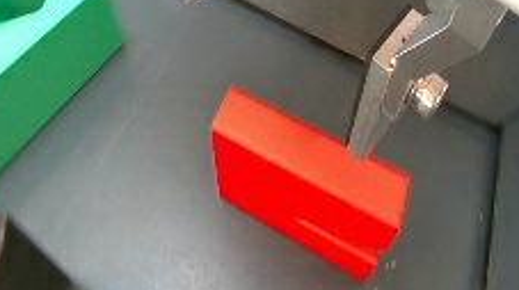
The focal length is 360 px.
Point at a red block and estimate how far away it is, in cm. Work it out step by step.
Position in the image: (300, 181)
Edge pixels: (213, 142), (395, 233)
Apparent span = √((395 - 213)² + (233 - 142)²) = 203 px
Real span ≈ 9.9 cm
Depth = focal length × real span / apparent span = 360 × 9.9 / 203 = 17.6 cm
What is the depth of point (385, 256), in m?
0.224
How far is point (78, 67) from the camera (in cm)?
26.6
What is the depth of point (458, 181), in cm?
24.9
